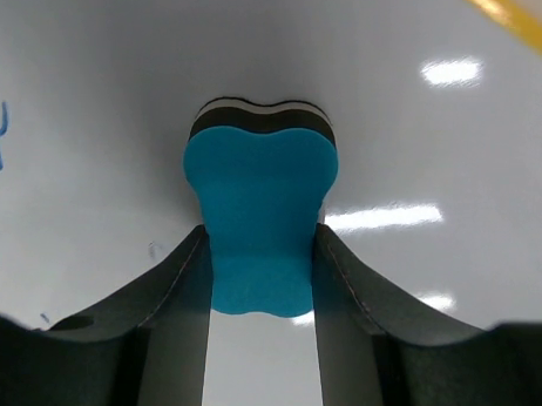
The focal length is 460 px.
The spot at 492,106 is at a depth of 13.1 centimeters.
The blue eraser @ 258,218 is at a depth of 13.5 centimeters.
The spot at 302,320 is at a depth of 19.2 centimeters.
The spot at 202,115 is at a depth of 13.0 centimeters.
